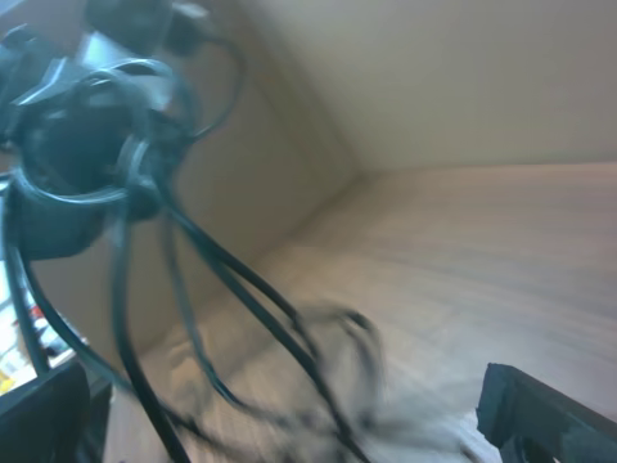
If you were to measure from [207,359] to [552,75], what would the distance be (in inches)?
26.65

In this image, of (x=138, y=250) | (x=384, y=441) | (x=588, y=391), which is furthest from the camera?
(x=138, y=250)

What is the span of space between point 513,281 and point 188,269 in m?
0.715

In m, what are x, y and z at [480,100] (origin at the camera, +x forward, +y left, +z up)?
(0.651, -0.264, 0.201)

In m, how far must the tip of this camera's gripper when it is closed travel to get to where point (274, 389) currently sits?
0.489

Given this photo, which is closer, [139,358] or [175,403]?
[175,403]

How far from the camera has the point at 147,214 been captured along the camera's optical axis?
237 millimetres

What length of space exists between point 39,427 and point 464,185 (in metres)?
0.714

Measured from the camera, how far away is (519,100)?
1.942ft

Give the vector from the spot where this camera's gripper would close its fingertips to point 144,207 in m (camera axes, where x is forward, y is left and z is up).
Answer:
(0.141, 0.090, 0.048)

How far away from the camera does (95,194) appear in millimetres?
227

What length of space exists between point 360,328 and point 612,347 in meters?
0.277

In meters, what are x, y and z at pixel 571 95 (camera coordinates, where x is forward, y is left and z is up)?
(0.530, -0.328, 0.170)

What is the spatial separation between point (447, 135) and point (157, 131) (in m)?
0.629

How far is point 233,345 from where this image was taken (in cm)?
72.2

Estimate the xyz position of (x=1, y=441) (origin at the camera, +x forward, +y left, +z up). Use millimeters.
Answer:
(64, 49, -33)

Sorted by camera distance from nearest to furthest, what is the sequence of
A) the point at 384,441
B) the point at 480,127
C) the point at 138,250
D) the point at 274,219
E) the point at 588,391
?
the point at 588,391 → the point at 384,441 → the point at 480,127 → the point at 138,250 → the point at 274,219

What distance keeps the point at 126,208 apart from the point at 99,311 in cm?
80.2

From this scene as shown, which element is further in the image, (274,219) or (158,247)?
(274,219)

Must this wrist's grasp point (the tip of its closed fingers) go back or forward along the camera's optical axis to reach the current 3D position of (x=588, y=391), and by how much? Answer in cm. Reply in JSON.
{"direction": "forward", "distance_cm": 22.6}

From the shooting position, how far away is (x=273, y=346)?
639mm

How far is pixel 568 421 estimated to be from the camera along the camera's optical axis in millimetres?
70

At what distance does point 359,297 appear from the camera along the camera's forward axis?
0.612m

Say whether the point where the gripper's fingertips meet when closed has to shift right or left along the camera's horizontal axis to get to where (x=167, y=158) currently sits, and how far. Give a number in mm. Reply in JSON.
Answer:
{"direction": "left", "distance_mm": 82}

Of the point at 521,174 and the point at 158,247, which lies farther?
the point at 158,247

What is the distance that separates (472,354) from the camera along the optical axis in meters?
0.412

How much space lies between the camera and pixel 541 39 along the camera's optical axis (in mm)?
510
